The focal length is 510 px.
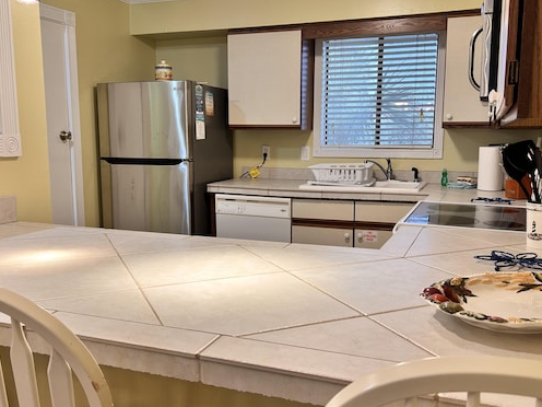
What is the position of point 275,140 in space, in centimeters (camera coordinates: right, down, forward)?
(4, -50, 412)

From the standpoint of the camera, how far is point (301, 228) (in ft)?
11.1

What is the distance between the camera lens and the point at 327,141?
13.3 ft

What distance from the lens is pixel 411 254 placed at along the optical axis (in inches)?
56.3

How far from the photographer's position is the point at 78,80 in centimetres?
367

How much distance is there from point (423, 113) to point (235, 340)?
10.8 feet

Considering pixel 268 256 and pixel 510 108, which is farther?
pixel 268 256

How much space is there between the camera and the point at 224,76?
4.22 m

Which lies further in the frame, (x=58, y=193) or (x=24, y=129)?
(x=58, y=193)

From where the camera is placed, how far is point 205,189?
12.2ft

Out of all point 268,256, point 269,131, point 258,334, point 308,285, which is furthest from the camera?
point 269,131

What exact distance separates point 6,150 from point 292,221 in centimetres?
186

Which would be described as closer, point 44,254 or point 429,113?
point 44,254

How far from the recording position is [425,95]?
3.76m

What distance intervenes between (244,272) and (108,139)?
9.31 ft

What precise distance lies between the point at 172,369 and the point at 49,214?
5.35 feet

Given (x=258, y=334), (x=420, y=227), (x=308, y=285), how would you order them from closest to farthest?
(x=258, y=334) → (x=308, y=285) → (x=420, y=227)

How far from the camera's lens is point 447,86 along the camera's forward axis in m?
3.42

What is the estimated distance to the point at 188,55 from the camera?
433 centimetres

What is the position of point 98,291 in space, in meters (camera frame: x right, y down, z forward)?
(-0.37, 0.19, 1.11)

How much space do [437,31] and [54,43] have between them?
103 inches

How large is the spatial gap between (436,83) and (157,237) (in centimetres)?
273

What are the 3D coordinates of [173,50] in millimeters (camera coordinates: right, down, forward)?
(-833, -1298, 4395)
